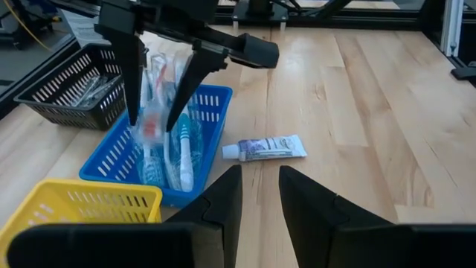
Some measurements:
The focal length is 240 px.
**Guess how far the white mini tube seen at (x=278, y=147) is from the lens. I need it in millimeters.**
roughly 286mm

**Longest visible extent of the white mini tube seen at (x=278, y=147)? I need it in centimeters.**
roughly 9.9cm

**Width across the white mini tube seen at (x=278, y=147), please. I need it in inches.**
roughly 0.9in

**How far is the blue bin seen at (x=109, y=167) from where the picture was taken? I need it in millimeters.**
roughly 246mm

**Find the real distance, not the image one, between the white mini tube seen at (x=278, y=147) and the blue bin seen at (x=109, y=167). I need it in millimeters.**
roughly 185mm

